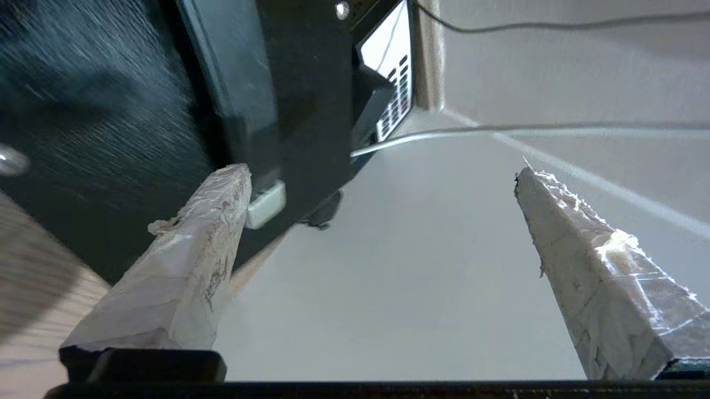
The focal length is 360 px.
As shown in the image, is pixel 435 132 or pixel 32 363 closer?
pixel 32 363

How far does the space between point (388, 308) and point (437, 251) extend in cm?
9.7

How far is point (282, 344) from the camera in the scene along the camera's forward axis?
46.6 cm

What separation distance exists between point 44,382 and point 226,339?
0.191 metres

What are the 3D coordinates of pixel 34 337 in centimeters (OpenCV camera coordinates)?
(-28.1, 11.9, 30.9)

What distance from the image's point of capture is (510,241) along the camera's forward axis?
45.5 centimetres

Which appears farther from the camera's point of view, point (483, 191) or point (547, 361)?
point (483, 191)

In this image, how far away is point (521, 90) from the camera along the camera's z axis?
0.423 metres

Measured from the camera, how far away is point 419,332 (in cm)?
43.4

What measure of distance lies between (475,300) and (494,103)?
0.257 meters

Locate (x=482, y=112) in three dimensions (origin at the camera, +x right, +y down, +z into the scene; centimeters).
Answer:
(17.9, -12.6, 50.7)

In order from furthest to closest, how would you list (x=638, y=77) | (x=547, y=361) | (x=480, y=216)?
(x=480, y=216) > (x=547, y=361) > (x=638, y=77)

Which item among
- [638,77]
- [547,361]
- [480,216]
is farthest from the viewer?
[480,216]

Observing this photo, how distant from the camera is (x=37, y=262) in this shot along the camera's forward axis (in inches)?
11.00

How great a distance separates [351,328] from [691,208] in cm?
41.4

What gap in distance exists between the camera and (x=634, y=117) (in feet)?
1.152

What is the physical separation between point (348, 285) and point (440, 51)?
32.9 cm

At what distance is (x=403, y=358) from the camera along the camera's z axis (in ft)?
1.395

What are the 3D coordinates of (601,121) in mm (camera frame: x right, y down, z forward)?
(263, -86, 381)

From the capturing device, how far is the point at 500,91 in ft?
1.471

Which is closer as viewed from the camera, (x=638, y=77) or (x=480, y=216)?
(x=638, y=77)

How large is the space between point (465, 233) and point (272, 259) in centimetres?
27.6

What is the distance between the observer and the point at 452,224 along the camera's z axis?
482mm
